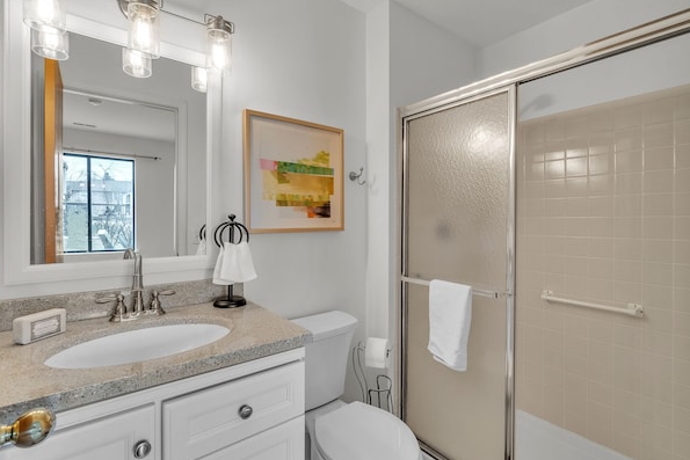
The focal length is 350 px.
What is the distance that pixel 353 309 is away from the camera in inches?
77.7

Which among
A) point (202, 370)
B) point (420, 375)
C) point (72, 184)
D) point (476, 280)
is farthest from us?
point (420, 375)

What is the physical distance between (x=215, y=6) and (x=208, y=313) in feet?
4.20

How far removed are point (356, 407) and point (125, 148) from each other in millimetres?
1416

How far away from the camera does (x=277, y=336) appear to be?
1.07 meters

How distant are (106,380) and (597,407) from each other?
7.58 feet

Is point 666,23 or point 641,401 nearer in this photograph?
point 666,23

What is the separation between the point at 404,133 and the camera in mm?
1948

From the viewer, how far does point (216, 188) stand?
58.5 inches

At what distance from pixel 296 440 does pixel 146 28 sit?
1513mm

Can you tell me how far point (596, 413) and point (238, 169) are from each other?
227cm

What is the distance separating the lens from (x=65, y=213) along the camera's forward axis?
119cm

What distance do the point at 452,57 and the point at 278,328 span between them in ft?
6.68

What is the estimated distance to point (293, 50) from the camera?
172 cm

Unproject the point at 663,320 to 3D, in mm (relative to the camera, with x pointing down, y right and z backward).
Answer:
(435, 1535, -1693)

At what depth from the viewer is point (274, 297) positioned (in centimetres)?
167

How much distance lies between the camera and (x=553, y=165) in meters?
2.11

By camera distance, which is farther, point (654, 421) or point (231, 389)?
point (654, 421)

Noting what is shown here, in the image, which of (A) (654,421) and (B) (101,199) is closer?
(B) (101,199)

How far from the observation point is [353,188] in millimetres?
1973

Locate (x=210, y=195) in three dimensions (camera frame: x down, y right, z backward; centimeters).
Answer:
(-15, -57, -147)

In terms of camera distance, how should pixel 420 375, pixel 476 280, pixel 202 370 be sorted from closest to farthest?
pixel 202 370 < pixel 476 280 < pixel 420 375

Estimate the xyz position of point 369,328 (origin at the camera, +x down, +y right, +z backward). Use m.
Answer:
(0.56, 0.14, -2.02)
